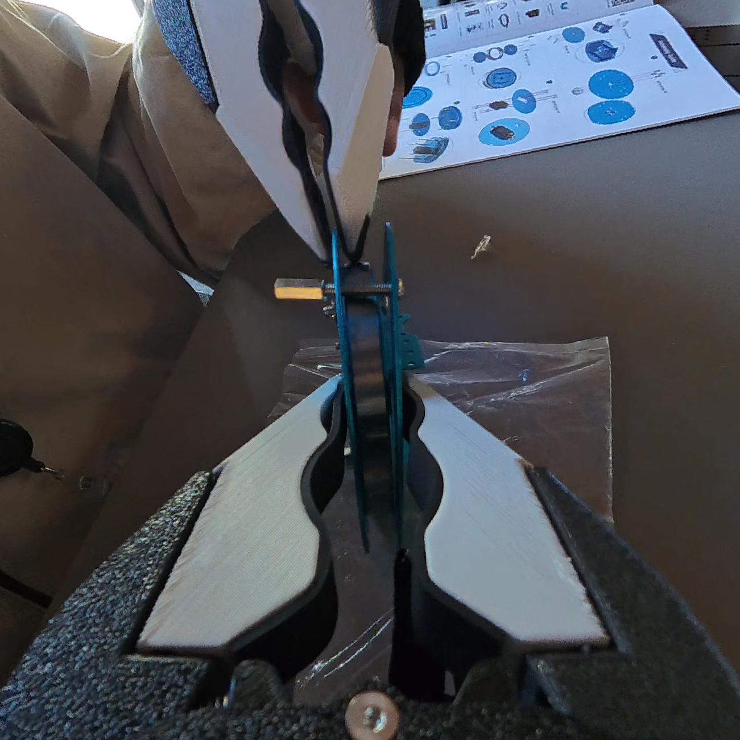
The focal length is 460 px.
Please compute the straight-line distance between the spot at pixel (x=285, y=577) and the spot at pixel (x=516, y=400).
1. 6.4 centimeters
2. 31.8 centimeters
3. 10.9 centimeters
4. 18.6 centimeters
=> 4. 18.6 centimeters
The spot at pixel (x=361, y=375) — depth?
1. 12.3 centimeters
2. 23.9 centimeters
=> 1. 12.3 centimeters
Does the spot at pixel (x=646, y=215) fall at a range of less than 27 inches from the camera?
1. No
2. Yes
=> 2. Yes
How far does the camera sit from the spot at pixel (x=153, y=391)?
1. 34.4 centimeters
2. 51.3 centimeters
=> 1. 34.4 centimeters
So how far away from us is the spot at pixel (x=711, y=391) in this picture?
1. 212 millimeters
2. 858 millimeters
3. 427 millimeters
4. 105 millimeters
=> 1. 212 millimeters
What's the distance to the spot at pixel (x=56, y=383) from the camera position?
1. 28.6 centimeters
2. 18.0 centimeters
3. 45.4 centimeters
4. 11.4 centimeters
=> 1. 28.6 centimeters
